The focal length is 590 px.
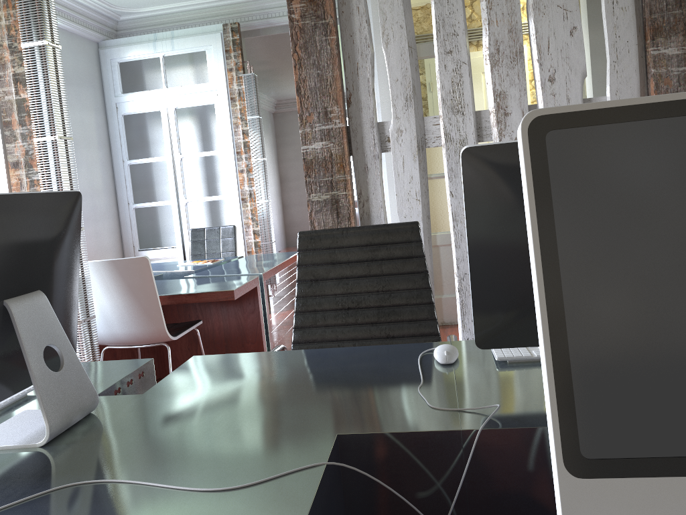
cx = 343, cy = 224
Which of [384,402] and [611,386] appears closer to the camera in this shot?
[611,386]

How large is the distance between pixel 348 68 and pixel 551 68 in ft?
2.46

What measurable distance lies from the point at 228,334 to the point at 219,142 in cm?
247

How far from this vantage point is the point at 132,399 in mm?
1339

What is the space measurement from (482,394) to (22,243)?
0.96 m

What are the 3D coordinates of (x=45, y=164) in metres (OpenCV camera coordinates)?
(-1.27, -0.25, 2.53)

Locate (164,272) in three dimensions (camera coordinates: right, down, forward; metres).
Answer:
(-1.34, 0.36, 4.46)

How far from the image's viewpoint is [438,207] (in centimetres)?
459

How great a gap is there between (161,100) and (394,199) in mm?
3882

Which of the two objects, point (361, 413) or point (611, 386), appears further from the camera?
point (361, 413)

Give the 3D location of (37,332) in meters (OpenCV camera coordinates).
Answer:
(-0.61, 0.21, 1.17)

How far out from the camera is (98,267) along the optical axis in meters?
2.93

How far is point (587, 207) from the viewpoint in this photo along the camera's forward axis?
0.53 meters

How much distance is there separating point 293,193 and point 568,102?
10.3 metres

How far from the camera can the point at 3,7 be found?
2.52m

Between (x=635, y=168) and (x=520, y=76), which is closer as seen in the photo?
(x=635, y=168)

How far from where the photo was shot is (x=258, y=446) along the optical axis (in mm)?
1022

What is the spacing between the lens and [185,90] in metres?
5.67

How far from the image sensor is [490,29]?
2.19 meters

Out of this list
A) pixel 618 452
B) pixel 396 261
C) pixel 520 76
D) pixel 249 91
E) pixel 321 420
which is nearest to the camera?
pixel 618 452

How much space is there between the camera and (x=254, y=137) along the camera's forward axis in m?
5.61

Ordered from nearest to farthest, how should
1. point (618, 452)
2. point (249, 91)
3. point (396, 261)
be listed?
1. point (618, 452)
2. point (396, 261)
3. point (249, 91)

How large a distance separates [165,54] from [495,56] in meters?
4.28
